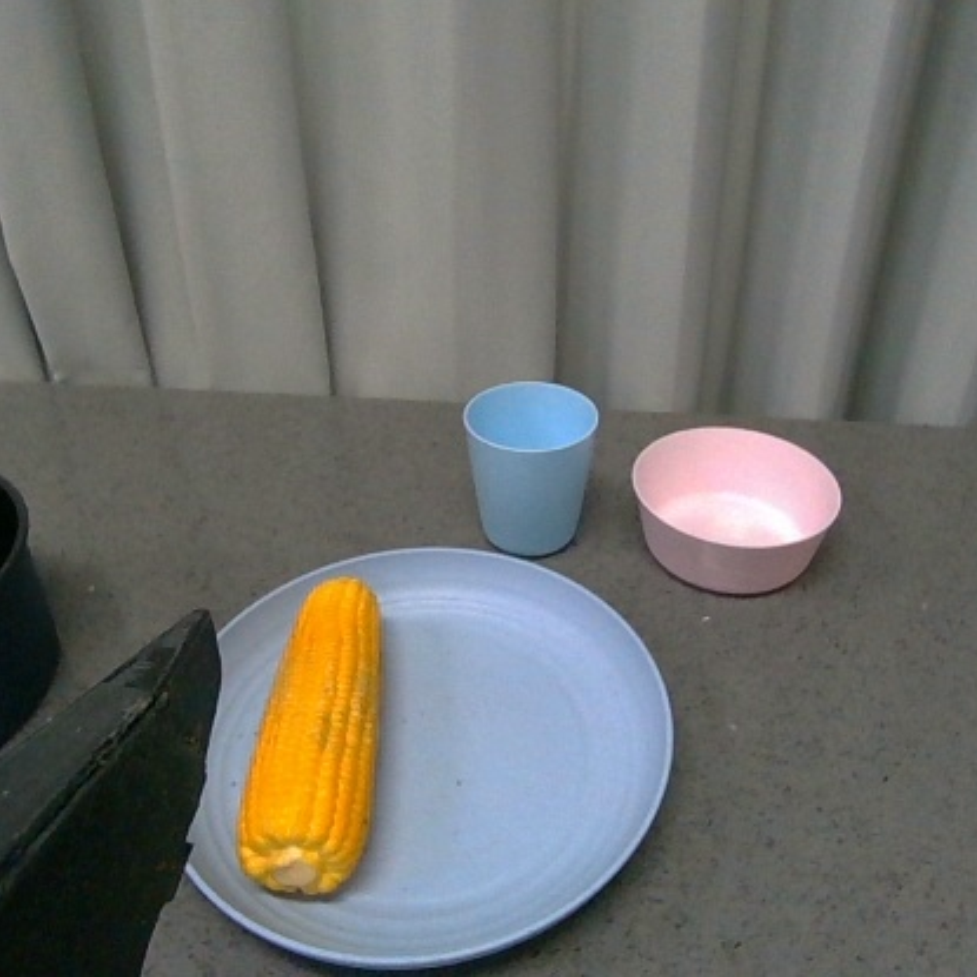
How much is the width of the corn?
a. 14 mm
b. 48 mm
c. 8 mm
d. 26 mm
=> b
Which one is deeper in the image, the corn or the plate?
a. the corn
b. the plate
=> b
